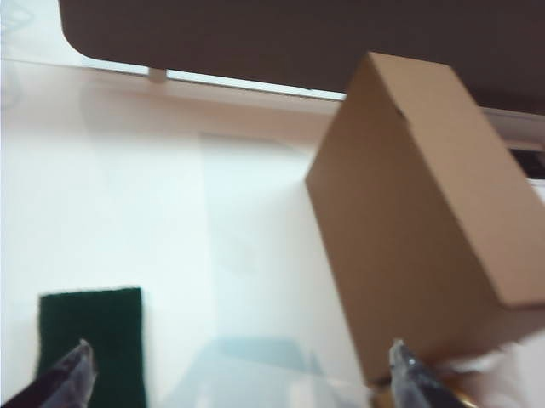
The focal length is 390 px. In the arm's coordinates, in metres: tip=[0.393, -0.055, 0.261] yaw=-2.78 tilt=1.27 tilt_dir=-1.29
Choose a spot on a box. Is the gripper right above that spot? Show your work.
Box: pixel (426, 221)
Spot straight below the gripper: below the image
Offset right in the image: about 0.133 m
Offset up in the image: about 0.140 m
Image right, in the arm's axes = (cos(yaw), sin(yaw)) = (cos(-2.78), sin(-2.78)) = (-0.935, -0.354)
Image up, in the arm's axes = (-sin(yaw), cos(yaw)) = (0.354, -0.935)
Move = offset right * image right + offset up * image up = 0.133 * (-0.935, -0.354) + 0.140 * (0.354, -0.935) = (-0.075, -0.178) m
New position = tip + move = (0.393, -0.055) + (-0.075, -0.178) = (0.318, -0.233) m
Length of the move = sqrt((-0.075)^2 + (-0.178)^2) = 0.193 m
Lined up (within 0.02 m)? 0.193 >= 0.02, so no
